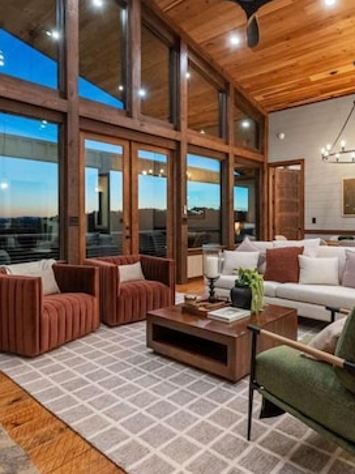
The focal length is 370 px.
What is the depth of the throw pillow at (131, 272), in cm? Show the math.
Endpoints: (118, 274), (142, 270)
Real size ≈ 29.2 cm
Size in pixels = sqrt((142 - 118)^2 + (274 - 270)^2) = 24 px
Depth = focal length * real size / size in pixels = 370 * 29.2 / 24 = 450.2 cm
